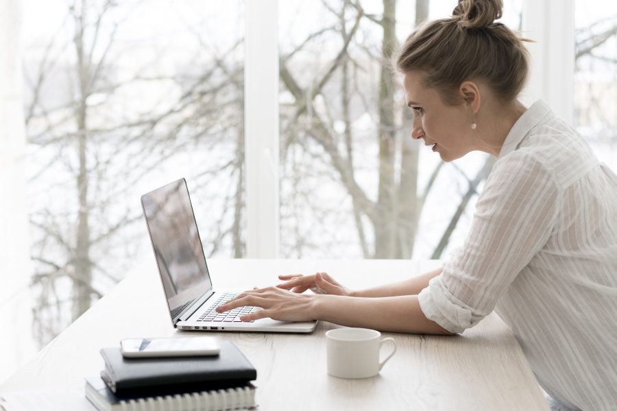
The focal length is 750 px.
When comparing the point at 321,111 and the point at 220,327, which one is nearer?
the point at 220,327

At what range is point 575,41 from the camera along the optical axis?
9.25ft

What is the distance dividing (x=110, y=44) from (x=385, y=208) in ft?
4.12

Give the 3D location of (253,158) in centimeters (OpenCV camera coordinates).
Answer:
(-21, -18, 294)

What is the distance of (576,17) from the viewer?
2812 millimetres

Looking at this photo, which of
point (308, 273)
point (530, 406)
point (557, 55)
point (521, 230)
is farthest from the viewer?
point (557, 55)

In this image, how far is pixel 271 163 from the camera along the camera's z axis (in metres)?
2.94

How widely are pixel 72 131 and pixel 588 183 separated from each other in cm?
220

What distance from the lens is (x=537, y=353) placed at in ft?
4.52

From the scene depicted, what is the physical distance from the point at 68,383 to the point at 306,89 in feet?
6.36

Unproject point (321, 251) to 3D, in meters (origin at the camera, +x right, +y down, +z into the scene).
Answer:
(0.05, 0.18, 3.03)

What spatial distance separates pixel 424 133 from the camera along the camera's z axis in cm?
156

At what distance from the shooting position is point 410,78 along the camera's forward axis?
4.91ft

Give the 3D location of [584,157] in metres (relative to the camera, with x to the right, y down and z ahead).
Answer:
(0.50, -0.09, 1.38)

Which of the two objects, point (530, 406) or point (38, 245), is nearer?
point (530, 406)

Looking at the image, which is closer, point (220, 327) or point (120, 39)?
point (220, 327)

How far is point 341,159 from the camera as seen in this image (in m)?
2.94

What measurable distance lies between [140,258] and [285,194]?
0.66 metres

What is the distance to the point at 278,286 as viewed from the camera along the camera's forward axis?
1.64 m

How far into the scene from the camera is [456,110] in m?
1.48

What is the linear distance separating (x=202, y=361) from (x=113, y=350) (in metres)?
0.14

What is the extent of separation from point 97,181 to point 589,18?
6.57ft

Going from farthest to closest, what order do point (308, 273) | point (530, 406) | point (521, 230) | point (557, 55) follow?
point (557, 55) → point (308, 273) → point (521, 230) → point (530, 406)
